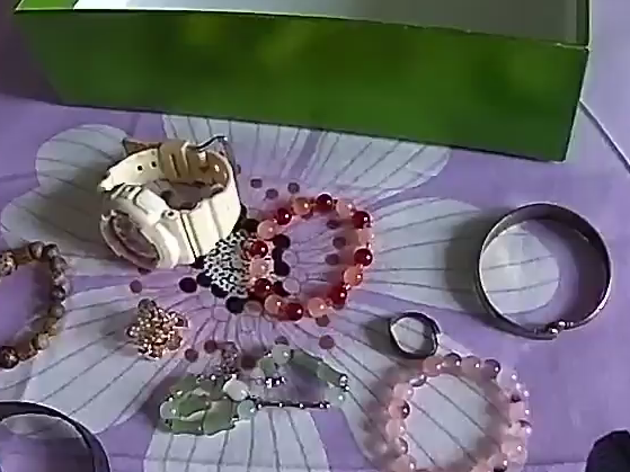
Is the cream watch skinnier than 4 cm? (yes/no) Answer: No.
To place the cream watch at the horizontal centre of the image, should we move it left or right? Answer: Right.
